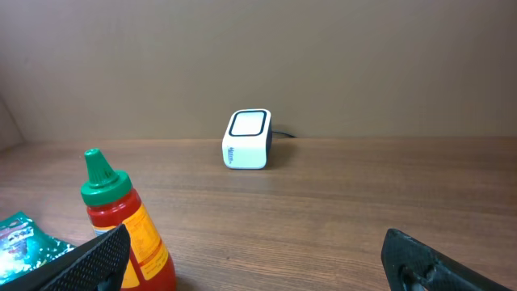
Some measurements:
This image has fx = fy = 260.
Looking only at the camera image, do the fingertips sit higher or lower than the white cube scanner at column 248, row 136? lower
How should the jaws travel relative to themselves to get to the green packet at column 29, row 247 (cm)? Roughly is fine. left: 31; down: 20; forward: 19
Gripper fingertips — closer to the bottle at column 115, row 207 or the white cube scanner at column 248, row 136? bottle
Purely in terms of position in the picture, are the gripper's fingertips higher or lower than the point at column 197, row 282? higher
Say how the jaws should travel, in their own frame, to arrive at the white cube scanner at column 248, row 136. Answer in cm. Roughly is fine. left: 2; down: 13; forward: 40
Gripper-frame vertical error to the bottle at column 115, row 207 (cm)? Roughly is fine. down: 7
